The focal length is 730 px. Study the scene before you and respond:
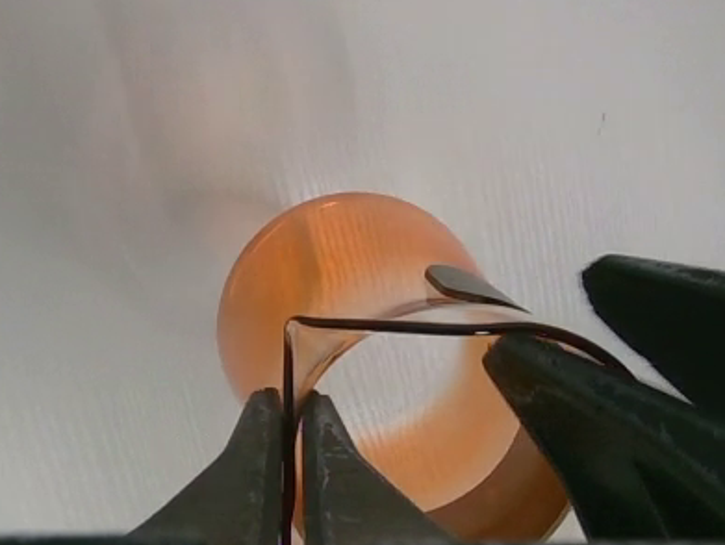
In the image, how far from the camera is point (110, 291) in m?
0.273

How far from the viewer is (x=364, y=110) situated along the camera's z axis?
0.307 meters

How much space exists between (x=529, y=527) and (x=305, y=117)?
0.190m

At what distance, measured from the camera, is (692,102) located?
37.3cm

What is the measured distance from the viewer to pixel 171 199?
0.917 ft

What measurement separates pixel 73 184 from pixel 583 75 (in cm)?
23.1

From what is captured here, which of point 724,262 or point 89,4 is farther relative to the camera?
point 724,262

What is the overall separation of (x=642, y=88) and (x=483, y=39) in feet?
0.291

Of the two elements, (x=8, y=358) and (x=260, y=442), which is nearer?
(x=260, y=442)

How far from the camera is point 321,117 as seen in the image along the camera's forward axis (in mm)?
301

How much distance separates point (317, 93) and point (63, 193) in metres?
0.108

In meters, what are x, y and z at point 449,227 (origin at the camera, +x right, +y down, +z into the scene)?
(0.038, -0.020, 0.327)

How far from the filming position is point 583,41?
346 mm

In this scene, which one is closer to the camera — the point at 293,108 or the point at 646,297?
the point at 646,297

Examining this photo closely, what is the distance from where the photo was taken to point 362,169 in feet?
1.015

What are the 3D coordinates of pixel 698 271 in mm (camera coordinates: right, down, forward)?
(63, 0, 142)

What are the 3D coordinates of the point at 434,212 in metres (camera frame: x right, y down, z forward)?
(0.031, -0.026, 0.324)

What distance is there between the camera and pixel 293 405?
5.37 inches

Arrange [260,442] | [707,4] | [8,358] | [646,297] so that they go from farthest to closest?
[707,4] > [8,358] > [646,297] > [260,442]

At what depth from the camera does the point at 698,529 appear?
0.332 feet

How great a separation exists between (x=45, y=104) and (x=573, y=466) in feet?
0.730

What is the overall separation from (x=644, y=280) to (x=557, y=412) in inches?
1.43

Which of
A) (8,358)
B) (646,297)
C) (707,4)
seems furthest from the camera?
(707,4)
